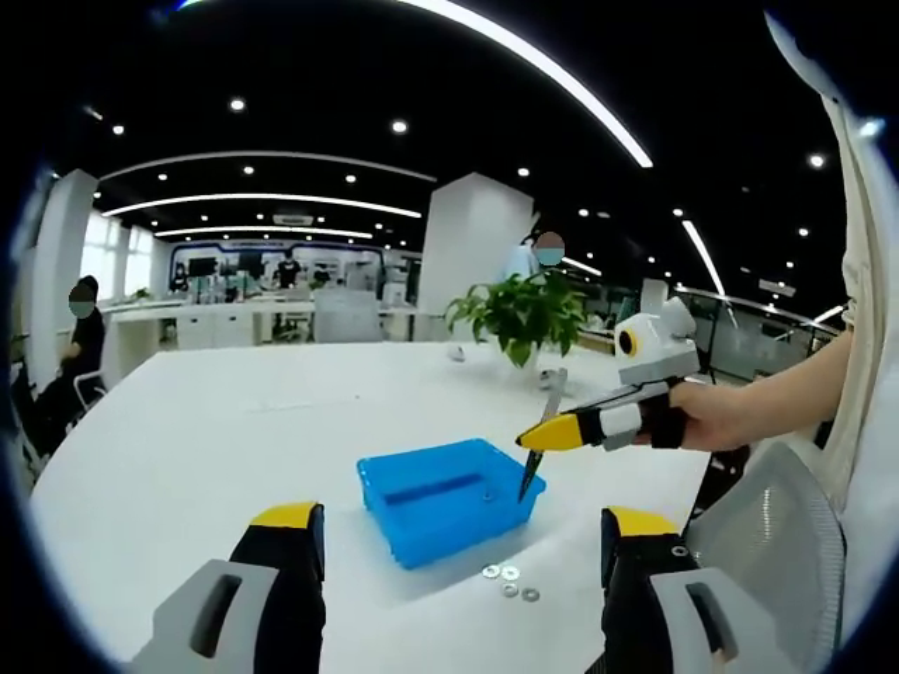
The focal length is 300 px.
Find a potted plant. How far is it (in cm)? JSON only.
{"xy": [523, 313], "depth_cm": 72.0}
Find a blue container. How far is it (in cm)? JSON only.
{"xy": [423, 513], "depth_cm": 29.2}
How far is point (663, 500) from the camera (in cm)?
32.8
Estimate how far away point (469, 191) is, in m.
2.90
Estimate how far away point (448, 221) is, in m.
3.22
